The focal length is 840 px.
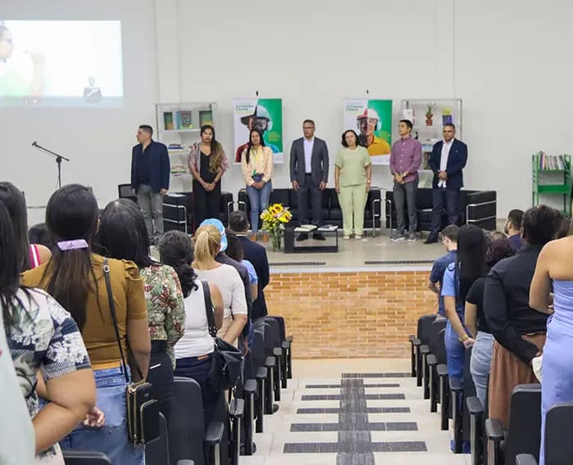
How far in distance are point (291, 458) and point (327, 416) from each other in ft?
3.85

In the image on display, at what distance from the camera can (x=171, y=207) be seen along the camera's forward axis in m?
11.6

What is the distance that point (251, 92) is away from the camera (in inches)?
526

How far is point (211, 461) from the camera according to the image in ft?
10.9

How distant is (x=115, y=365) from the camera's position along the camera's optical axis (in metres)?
2.54

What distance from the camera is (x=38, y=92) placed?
13.4 metres

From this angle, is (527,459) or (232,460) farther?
(232,460)

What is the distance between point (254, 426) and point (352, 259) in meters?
4.81

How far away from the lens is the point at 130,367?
8.43ft

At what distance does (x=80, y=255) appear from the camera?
8.13ft

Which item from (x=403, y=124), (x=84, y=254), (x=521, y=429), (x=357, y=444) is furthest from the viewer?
(x=403, y=124)

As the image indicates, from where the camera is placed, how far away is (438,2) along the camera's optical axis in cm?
1313

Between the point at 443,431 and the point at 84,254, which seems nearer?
the point at 84,254

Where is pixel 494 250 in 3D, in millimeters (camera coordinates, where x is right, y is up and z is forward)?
(1048, -89, 4227)

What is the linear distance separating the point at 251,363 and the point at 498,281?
1.93 metres

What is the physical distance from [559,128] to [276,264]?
600cm

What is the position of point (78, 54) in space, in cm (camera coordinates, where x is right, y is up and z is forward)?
(-329, 282, 1333)

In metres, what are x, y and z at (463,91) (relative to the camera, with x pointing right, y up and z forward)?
(2.80, 2.23, 13.26)

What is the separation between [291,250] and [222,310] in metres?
7.00

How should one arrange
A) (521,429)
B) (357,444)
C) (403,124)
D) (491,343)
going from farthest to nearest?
(403,124) > (357,444) > (491,343) > (521,429)

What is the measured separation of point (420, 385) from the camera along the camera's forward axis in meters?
6.98

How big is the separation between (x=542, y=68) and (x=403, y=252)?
4604 millimetres
